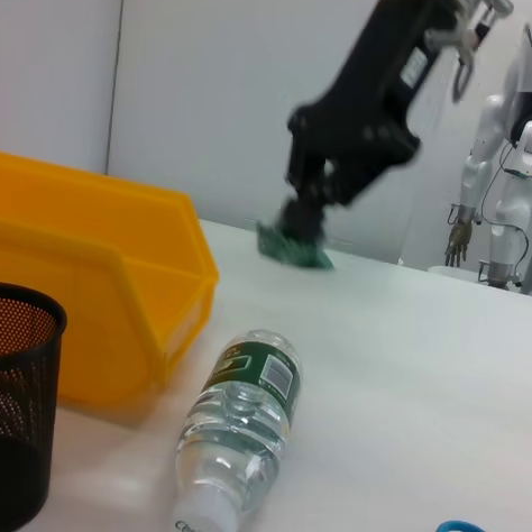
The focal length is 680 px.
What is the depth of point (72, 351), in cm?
43.5
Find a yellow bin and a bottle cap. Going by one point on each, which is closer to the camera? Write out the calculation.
Yellow bin: pixel (21, 211), depth: about 54.4 cm
Bottle cap: pixel (203, 508), depth: about 31.9 cm
Compare the depths: 31.9 < 54.4
Closer to the camera: bottle cap
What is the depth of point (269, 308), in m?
0.647
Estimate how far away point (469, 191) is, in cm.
232.8
